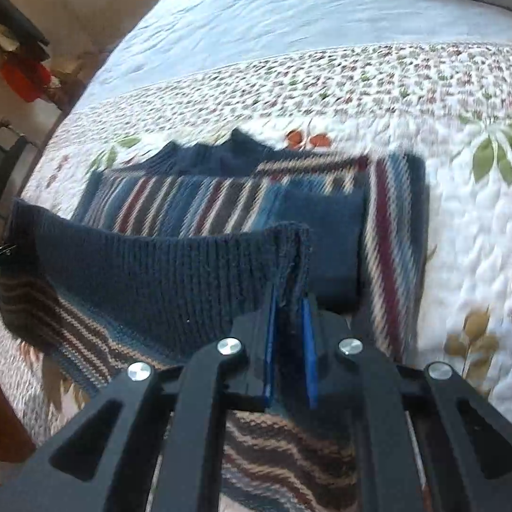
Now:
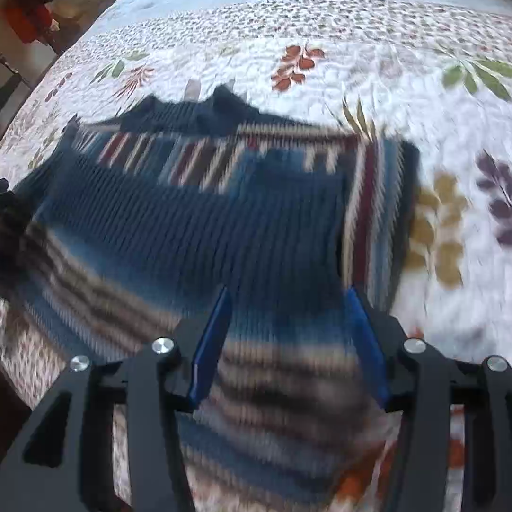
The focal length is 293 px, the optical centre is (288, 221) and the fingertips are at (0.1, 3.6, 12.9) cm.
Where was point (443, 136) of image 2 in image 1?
[476, 255]
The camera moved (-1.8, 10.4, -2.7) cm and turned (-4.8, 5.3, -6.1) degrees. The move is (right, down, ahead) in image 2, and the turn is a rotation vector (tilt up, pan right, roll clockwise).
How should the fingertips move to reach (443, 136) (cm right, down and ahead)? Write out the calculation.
Same point in image 1: (476, 255)
Lens distortion: too large to triangulate
Depth ≈ 23.7 cm
Right of the camera ≈ 14.5 cm
Down from the camera ≈ -8.0 cm
Offset = (right, down, depth) − fingertips = (14.5, -8.0, 23.7) − (0.1, 3.6, 12.9) = (14.4, -11.6, 10.8) cm
If I closed now, would that point be between the fingertips? no
